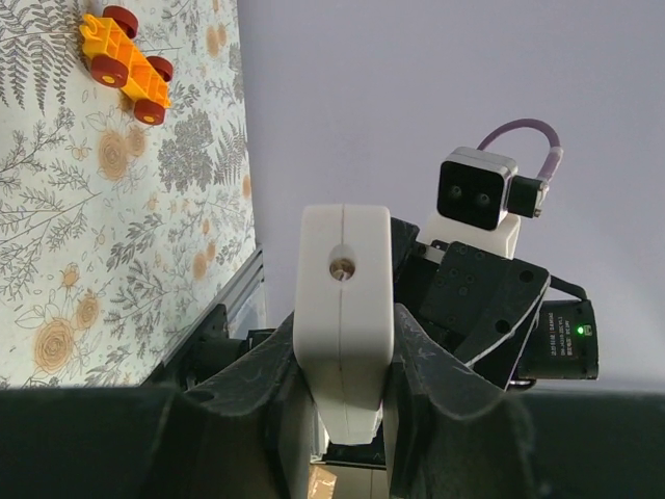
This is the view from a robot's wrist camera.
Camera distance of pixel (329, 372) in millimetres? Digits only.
99
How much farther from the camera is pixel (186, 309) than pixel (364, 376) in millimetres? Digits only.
476
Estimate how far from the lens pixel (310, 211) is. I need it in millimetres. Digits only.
102
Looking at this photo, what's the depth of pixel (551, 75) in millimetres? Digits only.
681
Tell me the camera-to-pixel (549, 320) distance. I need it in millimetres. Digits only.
295
